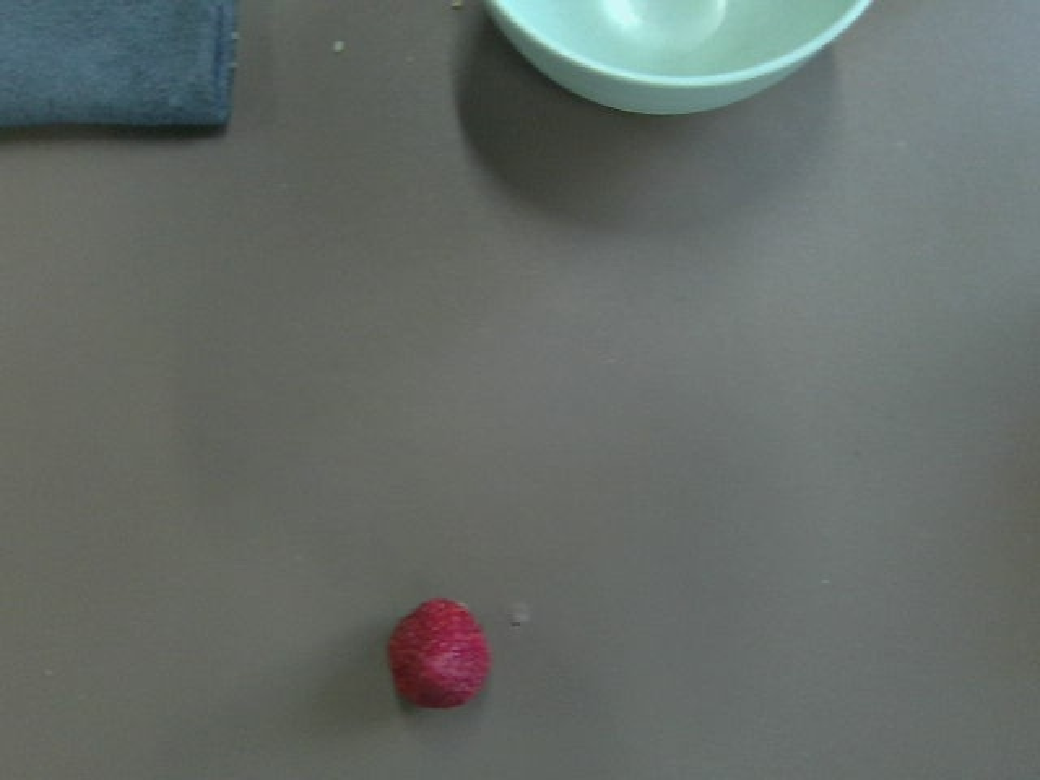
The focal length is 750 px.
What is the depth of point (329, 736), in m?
0.24
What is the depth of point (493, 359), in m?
0.26
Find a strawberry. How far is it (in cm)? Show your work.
Location: (439, 655)
Edges: (438, 598), (438, 707)
Size in pixels = 707 − 598 = 109 px
Physical size ≈ 3.1 cm
Distance from the camera = focal length × physical size ÷ size in pixels = 750 × 3.1 ÷ 109 = 21.3 cm
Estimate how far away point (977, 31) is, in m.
0.27
